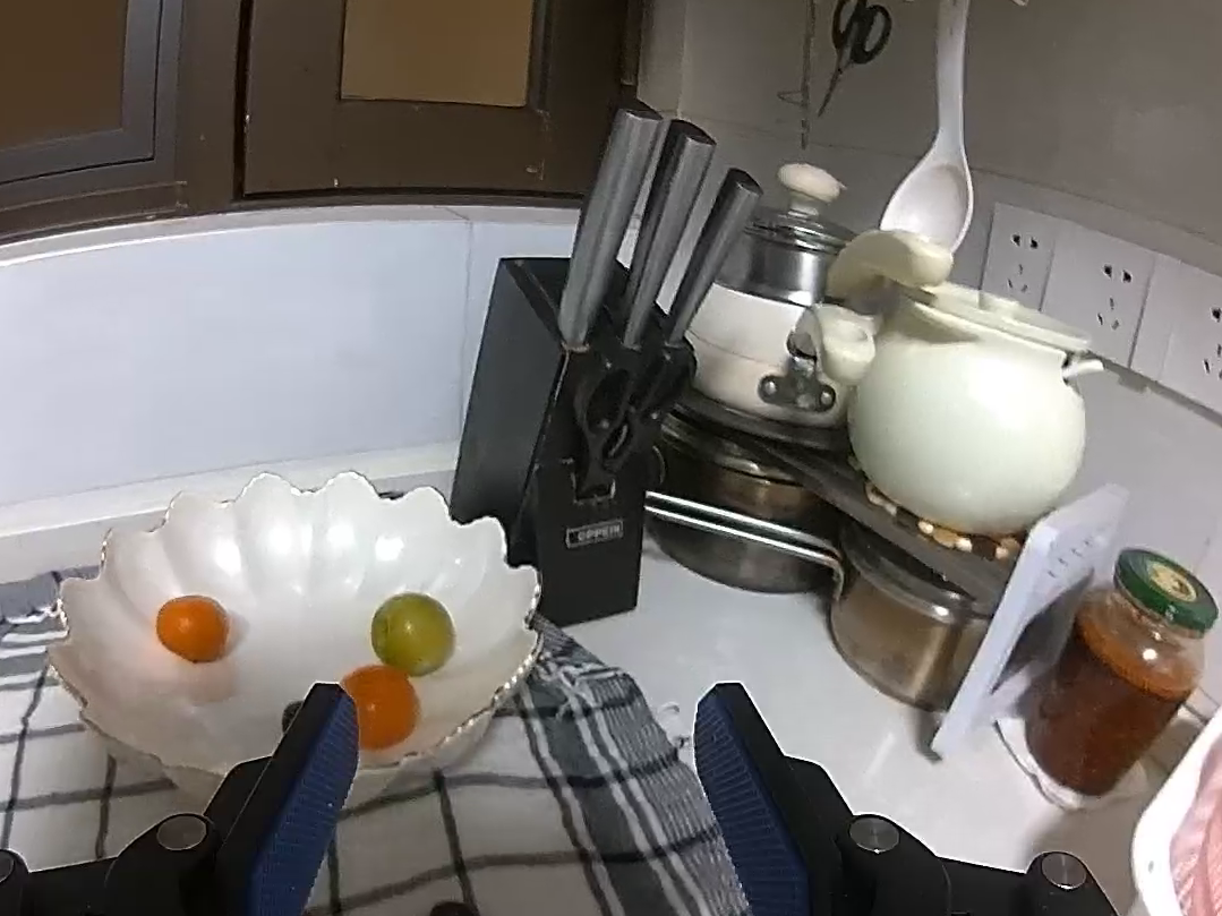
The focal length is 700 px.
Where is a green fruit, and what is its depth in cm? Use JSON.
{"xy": [412, 632], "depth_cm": 38.8}
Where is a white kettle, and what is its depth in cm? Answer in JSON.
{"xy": [965, 420], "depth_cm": 31.7}
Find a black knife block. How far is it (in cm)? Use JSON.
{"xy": [557, 454], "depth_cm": 42.2}
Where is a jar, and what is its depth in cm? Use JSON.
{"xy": [1118, 681], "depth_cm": 29.1}
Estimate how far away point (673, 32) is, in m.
0.508
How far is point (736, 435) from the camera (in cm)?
47.9
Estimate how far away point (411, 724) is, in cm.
35.2
